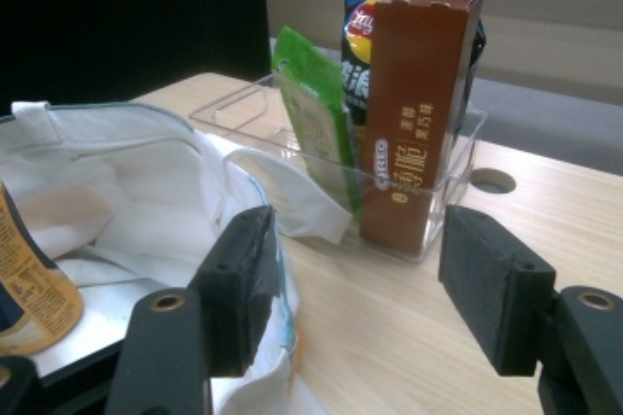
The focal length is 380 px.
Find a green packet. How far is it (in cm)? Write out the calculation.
Location: (305, 73)
Opposite edges: (292, 30), (355, 211)
Apparent size = √((355 - 292)² + (211 - 30)²) = 192 px
Physical size ≈ 15.5 cm
Distance from the camera = focal length · physical size / apparent size = 380 · 15.5 / 192 = 30.7 cm
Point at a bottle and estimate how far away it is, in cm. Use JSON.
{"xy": [21, 301], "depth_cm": 23.4}
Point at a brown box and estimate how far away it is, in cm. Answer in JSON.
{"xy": [423, 28], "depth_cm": 20.9}
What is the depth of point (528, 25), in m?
1.283
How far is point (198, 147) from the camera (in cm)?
21.3
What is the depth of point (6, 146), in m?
0.276
